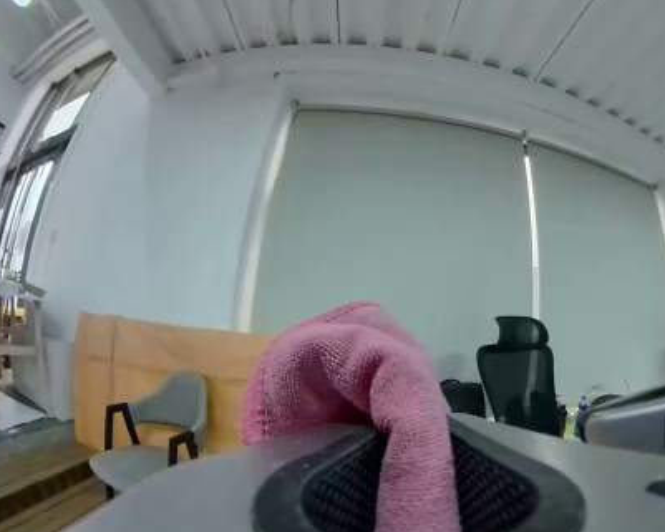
Prompt: Estimate the true distance between the spot at (x=294, y=95) and the spot at (x=249, y=322).
Response: 5.3 ft

Prompt: Estimate the true distance between the spot at (x=259, y=290) and the spot at (x=324, y=108).
Response: 4.5 ft

Prompt: Estimate the true distance between the spot at (x=533, y=171) and the spot at (x=196, y=406).
Response: 8.1 ft

Prompt: From the viewpoint of this shot, is the spot at (x=533, y=171) under 2 ft away? (Y/N)
Response: N

Prompt: Depth difference? the spot at (x=294, y=95) vs. the spot at (x=196, y=406).
Response: 2.4 ft

Prompt: Find the depth of the spot at (x=493, y=67).
Response: 4.3 ft

Prompt: How far does the camera sit from the spot at (x=324, y=108)?
Response: 5.8 ft

Prompt: The spot at (x=249, y=322) is how far from the camera?
Response: 4.6 ft

